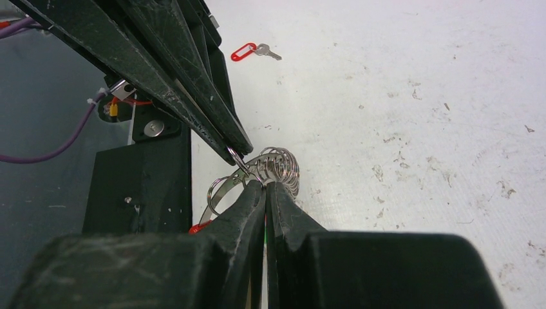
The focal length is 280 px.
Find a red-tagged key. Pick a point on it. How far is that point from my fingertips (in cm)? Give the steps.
Where the fingertips would meet: at (265, 188), depth ≈ 14.9 cm
Red-tagged key: at (247, 49), depth ≈ 47.4 cm
Forward = object depth − fingertip depth = 47.4 − 14.9 = 32.5 cm
Right of the fingertips ≈ -3.7 cm
Down from the fingertips ≈ -19.5 cm
Distance = √(forward² + right² + down²) = √(32.5² + (-3.7)² + (-19.5)²) = 38.1 cm
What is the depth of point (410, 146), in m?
0.34
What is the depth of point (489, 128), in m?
0.34
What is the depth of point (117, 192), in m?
0.36
